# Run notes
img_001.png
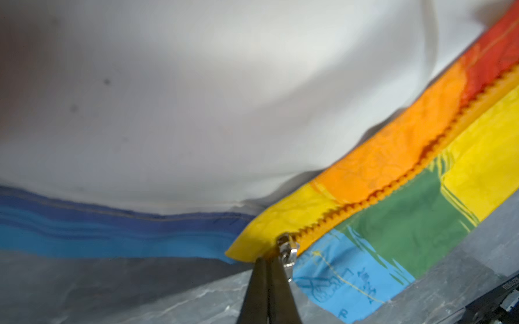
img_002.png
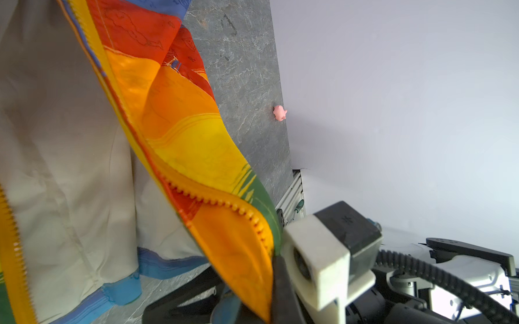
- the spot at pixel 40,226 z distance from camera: 146 mm
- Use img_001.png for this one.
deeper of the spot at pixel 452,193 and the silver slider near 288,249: The spot at pixel 452,193
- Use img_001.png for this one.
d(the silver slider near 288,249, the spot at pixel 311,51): 82 mm
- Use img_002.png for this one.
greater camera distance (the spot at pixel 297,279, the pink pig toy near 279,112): The pink pig toy near 279,112
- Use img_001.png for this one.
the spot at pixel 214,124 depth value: 71 mm
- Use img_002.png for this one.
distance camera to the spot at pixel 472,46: 437 mm
